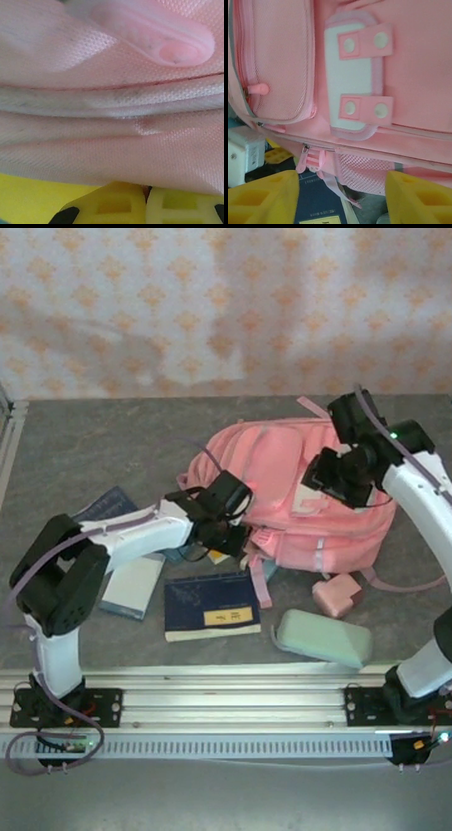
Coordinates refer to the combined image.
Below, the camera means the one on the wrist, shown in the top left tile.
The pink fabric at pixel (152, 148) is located 1.3 inches from the end effector's fingertips.
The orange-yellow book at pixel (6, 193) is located 2.9 inches from the end effector's fingertips.
